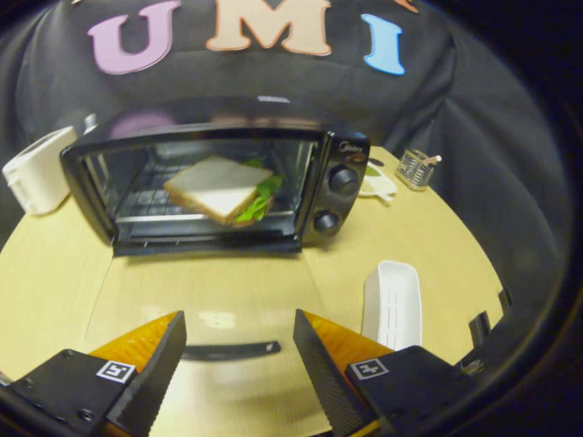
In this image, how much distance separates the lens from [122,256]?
227 millimetres

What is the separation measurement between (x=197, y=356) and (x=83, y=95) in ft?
2.70

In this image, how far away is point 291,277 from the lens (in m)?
0.28

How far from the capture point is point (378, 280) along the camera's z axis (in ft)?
0.81

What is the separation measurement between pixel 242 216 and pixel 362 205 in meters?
0.31

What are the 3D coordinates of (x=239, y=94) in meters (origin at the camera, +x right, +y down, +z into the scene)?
(-0.126, -0.407, 0.538)

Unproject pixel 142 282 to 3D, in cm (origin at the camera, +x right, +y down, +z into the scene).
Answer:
(-18.4, 9.3, 22.8)

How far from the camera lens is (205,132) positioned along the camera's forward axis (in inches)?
6.86

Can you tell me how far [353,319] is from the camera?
0.24 m

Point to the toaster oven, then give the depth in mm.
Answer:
(218, 186), 246 mm

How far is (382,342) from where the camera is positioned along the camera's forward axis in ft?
0.70

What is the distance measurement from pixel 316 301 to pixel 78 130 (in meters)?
0.85

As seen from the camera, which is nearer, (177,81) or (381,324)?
(381,324)

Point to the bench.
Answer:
(40,293)

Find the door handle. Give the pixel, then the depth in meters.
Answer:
(230, 350), 0.184 meters

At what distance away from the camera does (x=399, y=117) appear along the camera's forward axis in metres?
0.69

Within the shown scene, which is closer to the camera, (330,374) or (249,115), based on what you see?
(330,374)

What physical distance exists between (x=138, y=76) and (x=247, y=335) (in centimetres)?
73.9

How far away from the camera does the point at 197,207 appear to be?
231mm

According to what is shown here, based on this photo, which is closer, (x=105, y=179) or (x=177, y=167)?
(x=105, y=179)
